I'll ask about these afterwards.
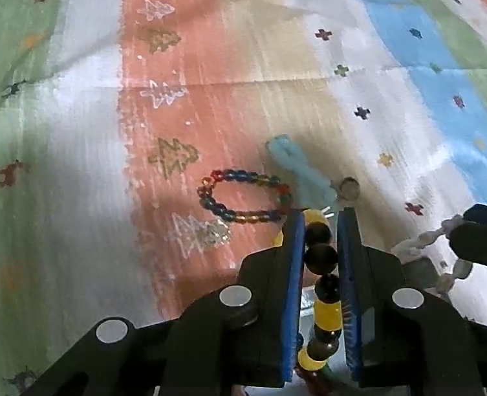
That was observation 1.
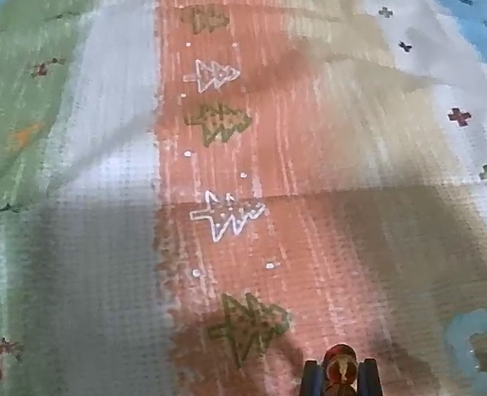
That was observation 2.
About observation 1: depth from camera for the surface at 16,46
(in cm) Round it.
Close to 35 cm.

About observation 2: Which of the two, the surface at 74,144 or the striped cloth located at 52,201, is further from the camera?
The surface at 74,144, it's more distant.

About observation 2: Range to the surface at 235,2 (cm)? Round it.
39 cm from the camera.

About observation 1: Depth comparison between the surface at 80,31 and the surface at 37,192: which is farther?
The surface at 80,31, it's more distant.

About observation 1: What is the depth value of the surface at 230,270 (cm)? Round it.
I'd estimate 29 cm.

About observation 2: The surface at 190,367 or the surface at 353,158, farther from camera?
The surface at 353,158.

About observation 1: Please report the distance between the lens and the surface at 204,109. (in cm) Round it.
Around 35 cm.

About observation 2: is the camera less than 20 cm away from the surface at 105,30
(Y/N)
N

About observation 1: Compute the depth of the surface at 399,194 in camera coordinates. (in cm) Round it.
Looks like 34 cm.

